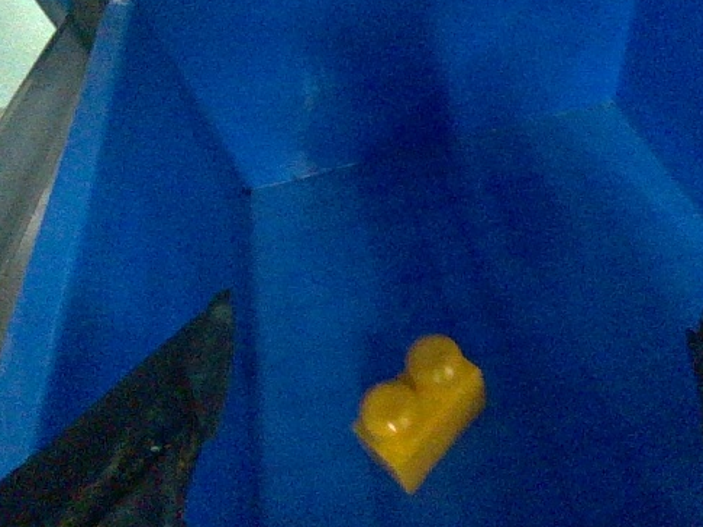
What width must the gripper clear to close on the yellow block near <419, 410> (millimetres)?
It measures about 62mm.

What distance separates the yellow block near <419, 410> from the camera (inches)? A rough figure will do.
11in from the camera.

